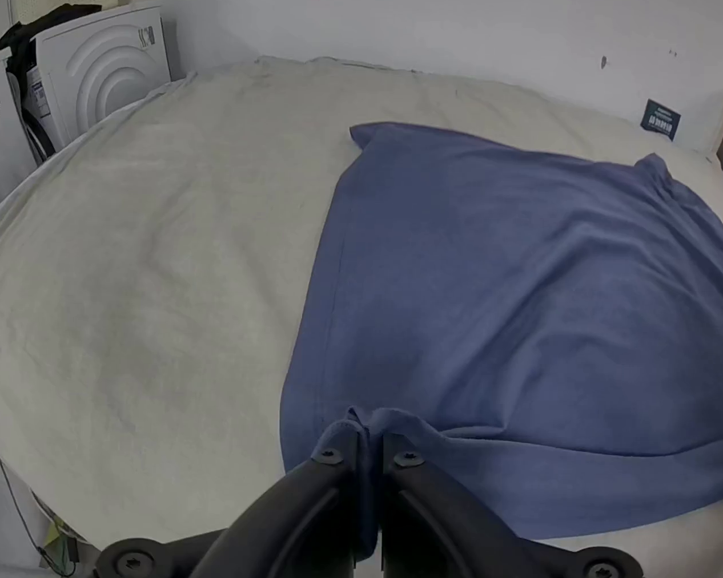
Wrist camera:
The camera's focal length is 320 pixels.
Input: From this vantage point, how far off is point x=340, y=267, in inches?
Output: Estimated at 9.3 inches.
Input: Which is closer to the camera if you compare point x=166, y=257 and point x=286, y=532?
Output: That would be point x=286, y=532.
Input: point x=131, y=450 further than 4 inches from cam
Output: yes
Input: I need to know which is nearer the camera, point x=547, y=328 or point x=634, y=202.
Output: Point x=547, y=328 is closer to the camera.
